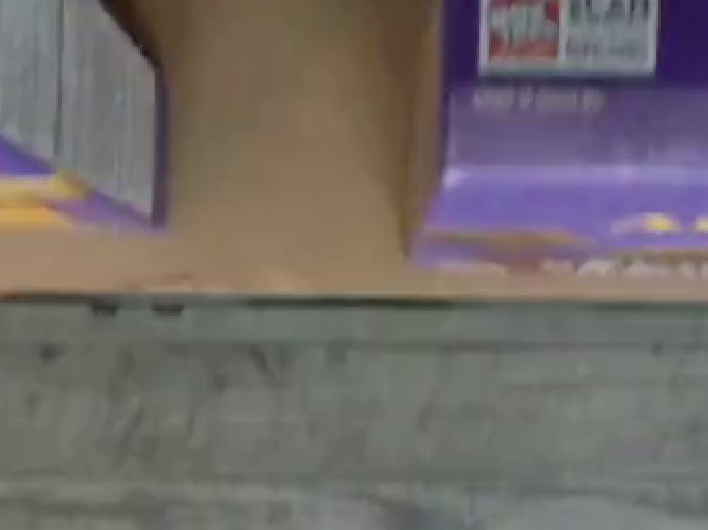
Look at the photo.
The surface at (79, 240) and the surface at (347, 504): distance in cm? A rough figure will do.
Answer: 14cm
Work out whether the surface at (67, 405) or the surface at (79, 240) is the more distant one.
Answer: The surface at (67, 405)
How far is the surface at (372, 201) from me, looking through this camera in cm? A rough figure will do.
Answer: 38cm
distance from camera to the surface at (195, 145) in cm? A rough figure will do.
Answer: 38cm
what is distance between the surface at (170, 17) and the surface at (67, 405)
Answer in cm. A rough figure will do.
Answer: 15cm
Give me the depth of the surface at (269, 330). Answer in cm. A rough figure will do.
Answer: 45cm
Between the surface at (170, 17) and the surface at (347, 504), which is at greater depth?
Answer: The surface at (347, 504)
